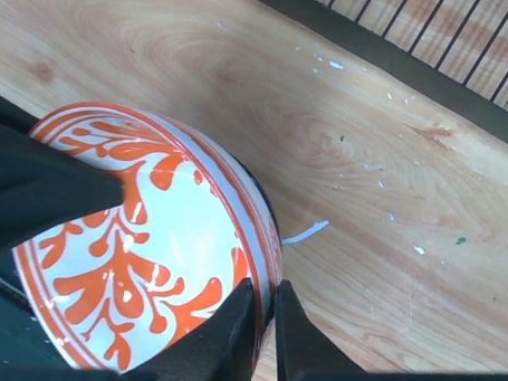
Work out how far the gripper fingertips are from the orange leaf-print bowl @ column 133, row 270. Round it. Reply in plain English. The distance from the fingertips to the orange leaf-print bowl is 0.07 m.
